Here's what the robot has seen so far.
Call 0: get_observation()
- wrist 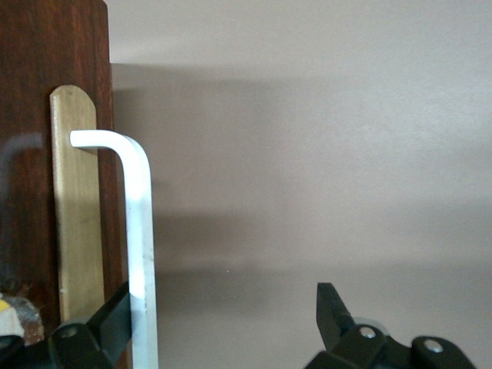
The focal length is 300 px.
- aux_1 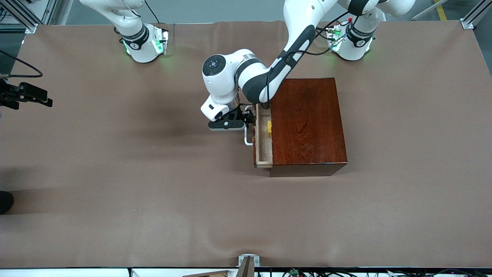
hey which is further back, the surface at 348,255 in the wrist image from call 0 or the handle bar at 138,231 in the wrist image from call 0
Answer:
The surface at 348,255 in the wrist image from call 0
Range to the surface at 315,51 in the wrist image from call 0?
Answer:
265 millimeters
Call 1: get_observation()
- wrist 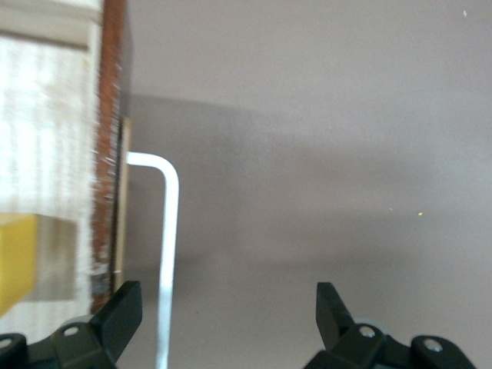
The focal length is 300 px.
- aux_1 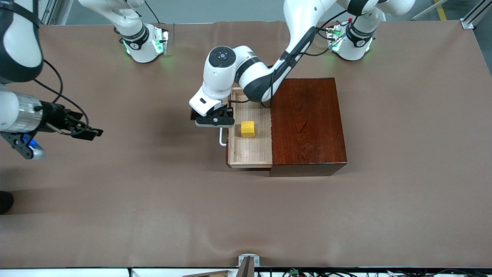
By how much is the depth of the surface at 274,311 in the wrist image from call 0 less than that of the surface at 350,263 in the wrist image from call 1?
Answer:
95 millimeters
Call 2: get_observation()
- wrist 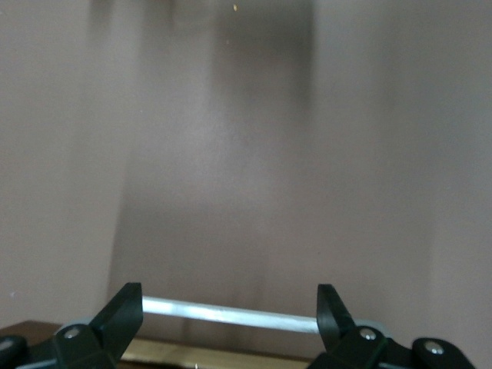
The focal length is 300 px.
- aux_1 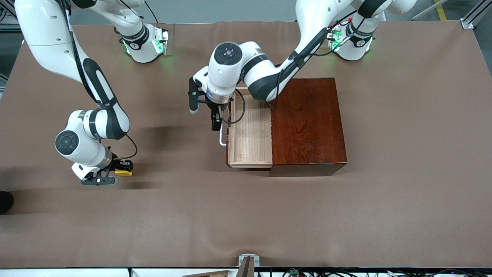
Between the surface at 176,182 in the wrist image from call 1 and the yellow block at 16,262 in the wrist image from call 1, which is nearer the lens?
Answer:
The yellow block at 16,262 in the wrist image from call 1
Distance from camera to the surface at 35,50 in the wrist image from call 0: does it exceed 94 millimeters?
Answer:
Yes
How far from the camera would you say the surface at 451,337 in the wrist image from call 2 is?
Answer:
312 millimeters
